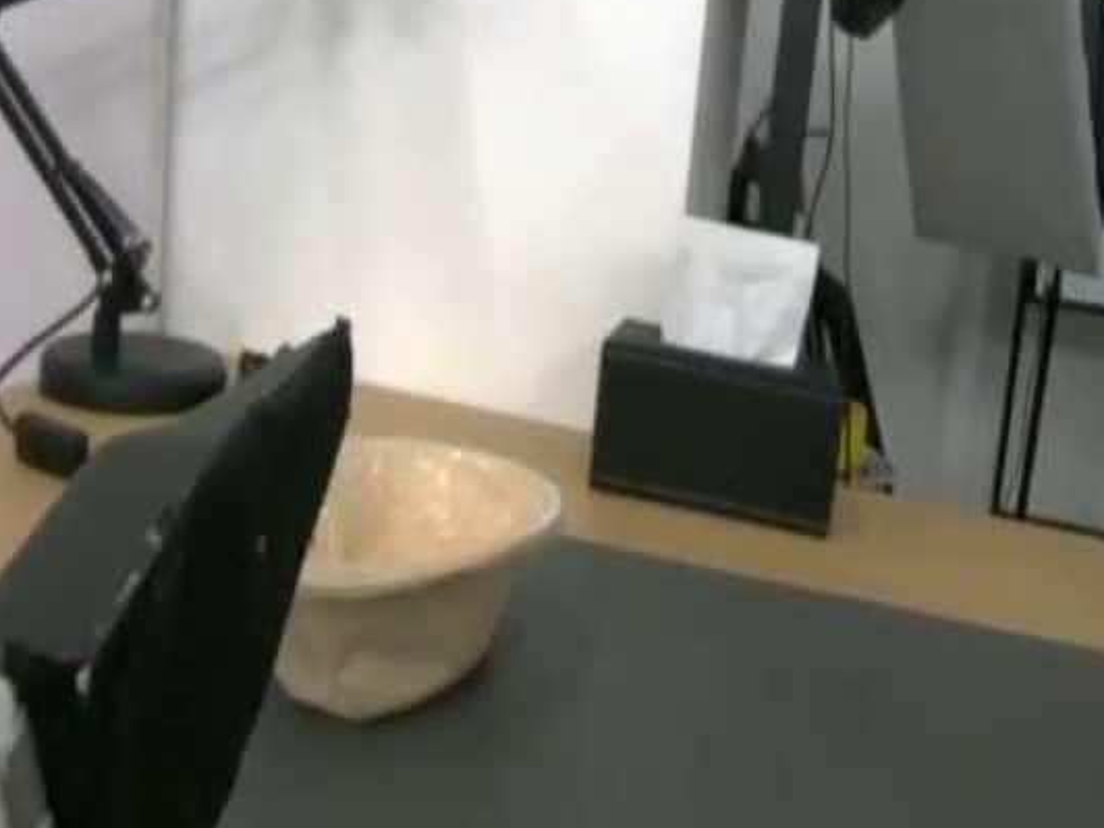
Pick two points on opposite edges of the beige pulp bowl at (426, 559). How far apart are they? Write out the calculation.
True span ≈ 15.7 cm
Edges: (377, 716), (461, 449)
Span in the image = √((461 − 377)² + (716 − 449)²) = 280 px
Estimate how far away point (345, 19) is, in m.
0.99
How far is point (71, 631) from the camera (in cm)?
8.2
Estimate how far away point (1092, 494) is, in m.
2.96
